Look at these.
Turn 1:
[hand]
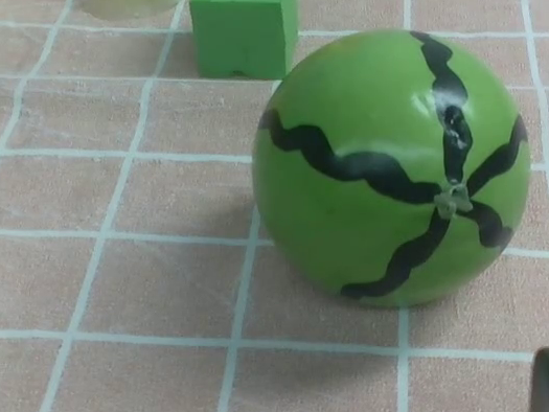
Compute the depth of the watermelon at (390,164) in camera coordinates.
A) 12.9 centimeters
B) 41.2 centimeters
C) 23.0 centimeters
C)
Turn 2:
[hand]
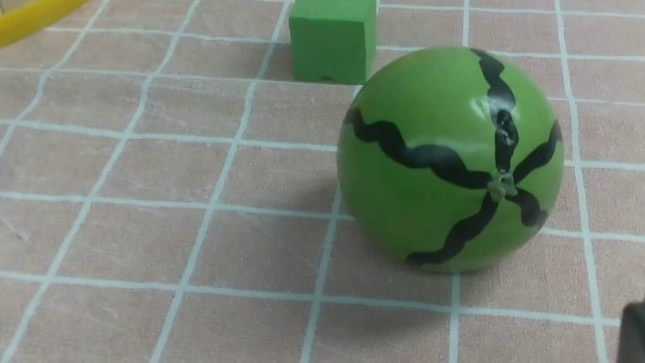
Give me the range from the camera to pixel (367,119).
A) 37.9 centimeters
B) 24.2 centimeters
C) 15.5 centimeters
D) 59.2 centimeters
B)
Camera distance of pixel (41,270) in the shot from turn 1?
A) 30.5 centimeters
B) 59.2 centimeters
A)
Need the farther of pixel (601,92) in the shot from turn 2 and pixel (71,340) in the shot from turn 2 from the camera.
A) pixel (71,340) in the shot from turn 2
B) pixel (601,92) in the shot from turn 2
B)
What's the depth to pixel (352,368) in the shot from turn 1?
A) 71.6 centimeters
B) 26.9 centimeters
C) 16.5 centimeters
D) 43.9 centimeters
B)
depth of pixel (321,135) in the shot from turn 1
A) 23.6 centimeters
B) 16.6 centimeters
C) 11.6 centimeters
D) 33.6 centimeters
A)
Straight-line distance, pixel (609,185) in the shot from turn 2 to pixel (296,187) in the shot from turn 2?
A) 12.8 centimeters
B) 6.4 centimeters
A)
